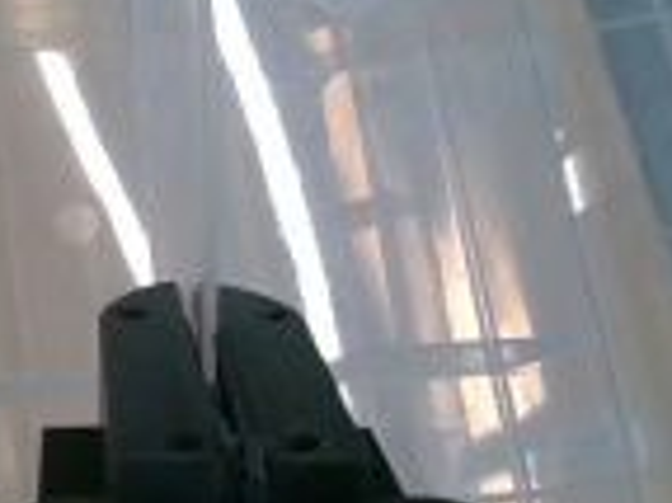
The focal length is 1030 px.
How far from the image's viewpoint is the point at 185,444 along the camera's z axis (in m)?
0.079

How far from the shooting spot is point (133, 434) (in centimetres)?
7.9

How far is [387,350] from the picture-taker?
0.310m

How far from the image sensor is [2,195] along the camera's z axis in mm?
291

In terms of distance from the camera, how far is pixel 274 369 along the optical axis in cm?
9.1
